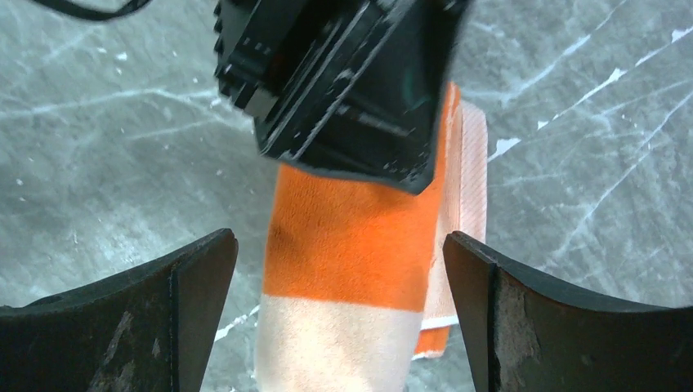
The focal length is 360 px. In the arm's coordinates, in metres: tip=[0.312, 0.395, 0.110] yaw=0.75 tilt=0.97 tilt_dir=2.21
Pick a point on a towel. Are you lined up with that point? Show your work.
Towel: pixel (357, 309)
Spot straight below the gripper: (335, 237)
Gap right in the image ≈ 0.011 m
Gap up in the image ≈ -0.034 m
Image right, in the arm's axes = (cos(yaw), sin(yaw)) = (cos(0.75), sin(0.75)) = (0.732, 0.682)
Image up, in the arm's axes = (-sin(yaw), cos(yaw)) = (-0.682, 0.732)
Move = gap right × image right + gap up × image up = 0.011 × (0.732, 0.682) + (-0.034) × (-0.682, 0.732) = (0.031, -0.017) m
Goal = tip + move = (0.312, 0.395) + (0.031, -0.017) = (0.343, 0.378) m
Length of the move = √(0.031² + (-0.017)²) = 0.035 m
Lined up (within 0.02 m)? 0.035 ≥ 0.02, so no
